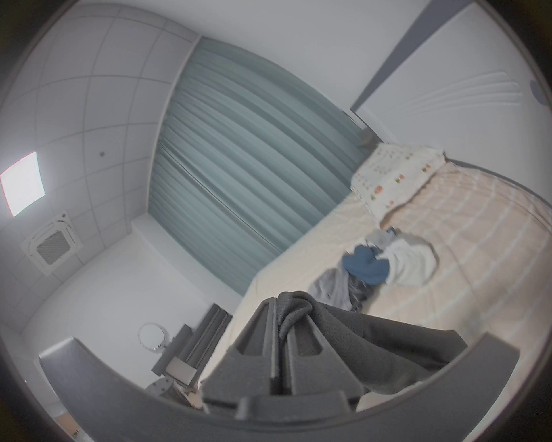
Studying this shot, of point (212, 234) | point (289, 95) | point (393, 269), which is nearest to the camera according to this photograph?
point (393, 269)

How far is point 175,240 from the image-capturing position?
2.772m

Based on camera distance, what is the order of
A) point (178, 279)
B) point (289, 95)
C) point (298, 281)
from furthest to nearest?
point (178, 279)
point (289, 95)
point (298, 281)

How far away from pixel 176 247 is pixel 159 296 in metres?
1.039

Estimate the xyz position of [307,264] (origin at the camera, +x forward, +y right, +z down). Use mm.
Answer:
(972, 214, 294)

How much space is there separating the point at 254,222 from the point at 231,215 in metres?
0.352

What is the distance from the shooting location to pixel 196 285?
2524 mm

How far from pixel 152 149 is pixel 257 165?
1894 millimetres

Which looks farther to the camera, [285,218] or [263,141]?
[285,218]

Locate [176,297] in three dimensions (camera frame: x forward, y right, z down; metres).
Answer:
(2.383, -1.916, 1.474)

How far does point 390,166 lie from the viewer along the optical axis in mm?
621

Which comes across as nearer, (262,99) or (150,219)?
(262,99)

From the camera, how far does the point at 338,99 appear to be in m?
0.918

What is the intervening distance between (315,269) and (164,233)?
3.186 m

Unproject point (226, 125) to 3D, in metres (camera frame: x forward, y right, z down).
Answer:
(1.475, -0.560, -1.095)

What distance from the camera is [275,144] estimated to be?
4.759 ft

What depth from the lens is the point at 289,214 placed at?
1769mm

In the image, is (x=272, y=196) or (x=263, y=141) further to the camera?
(x=272, y=196)

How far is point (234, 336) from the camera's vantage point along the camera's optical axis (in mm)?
996

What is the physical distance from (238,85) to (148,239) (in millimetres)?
3044

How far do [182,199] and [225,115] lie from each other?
4.867 feet

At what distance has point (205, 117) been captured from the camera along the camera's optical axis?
1.482 meters

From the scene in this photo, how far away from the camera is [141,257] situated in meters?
2.369
